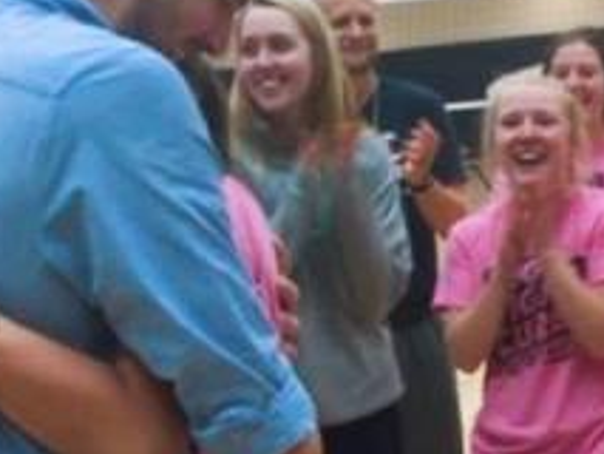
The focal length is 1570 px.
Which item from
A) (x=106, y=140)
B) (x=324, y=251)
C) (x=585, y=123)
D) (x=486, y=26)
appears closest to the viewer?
(x=106, y=140)

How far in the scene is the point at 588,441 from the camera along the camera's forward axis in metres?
3.27

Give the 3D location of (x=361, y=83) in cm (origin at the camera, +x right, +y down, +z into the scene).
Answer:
(15, -36, 400)

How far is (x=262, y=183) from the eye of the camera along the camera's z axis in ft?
10.2

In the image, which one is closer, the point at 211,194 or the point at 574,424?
the point at 211,194

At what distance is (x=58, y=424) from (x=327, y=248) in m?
1.52

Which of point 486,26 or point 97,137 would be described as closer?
point 97,137

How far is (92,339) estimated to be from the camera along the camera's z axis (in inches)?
65.4

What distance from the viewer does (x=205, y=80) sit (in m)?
2.47

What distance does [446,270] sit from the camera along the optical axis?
352 cm

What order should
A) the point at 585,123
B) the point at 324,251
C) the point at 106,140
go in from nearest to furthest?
the point at 106,140 < the point at 324,251 < the point at 585,123

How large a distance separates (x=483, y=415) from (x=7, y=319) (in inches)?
76.1

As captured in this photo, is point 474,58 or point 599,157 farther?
point 474,58

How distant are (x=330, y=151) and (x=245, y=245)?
1182 mm

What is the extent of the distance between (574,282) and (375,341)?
1.45 feet

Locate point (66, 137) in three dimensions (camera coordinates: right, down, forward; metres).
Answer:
(-0.24, -0.09, 1.60)

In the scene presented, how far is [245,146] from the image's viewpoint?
10.4 ft

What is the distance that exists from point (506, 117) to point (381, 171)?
387 mm

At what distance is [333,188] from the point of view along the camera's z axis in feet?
10.1

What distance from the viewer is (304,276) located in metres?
3.12

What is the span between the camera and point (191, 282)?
1614mm

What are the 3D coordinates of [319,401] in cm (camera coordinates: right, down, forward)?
(3, 34, 309)

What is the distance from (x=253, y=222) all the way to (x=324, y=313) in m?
1.15
